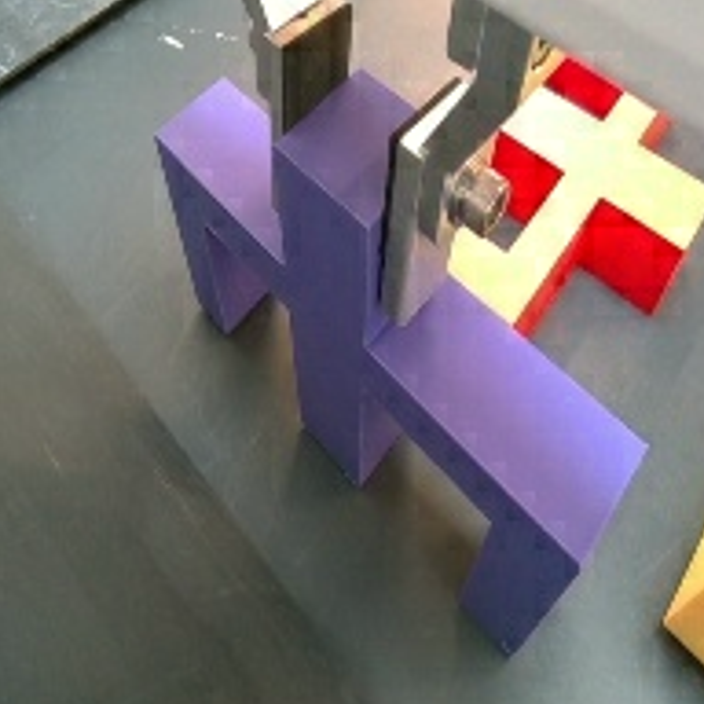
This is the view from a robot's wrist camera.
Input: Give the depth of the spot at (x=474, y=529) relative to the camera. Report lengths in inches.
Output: The depth is 7.8 inches.
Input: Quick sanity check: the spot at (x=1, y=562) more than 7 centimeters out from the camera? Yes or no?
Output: yes
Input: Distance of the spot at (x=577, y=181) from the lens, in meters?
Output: 0.229 meters.
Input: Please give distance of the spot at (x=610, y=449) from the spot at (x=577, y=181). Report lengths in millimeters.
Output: They're about 107 millimeters apart.
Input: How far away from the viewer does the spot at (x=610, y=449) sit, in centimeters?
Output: The camera is 15.0 centimeters from the spot at (x=610, y=449).
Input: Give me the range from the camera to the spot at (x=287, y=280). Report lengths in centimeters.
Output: Close to 17.7 centimeters.
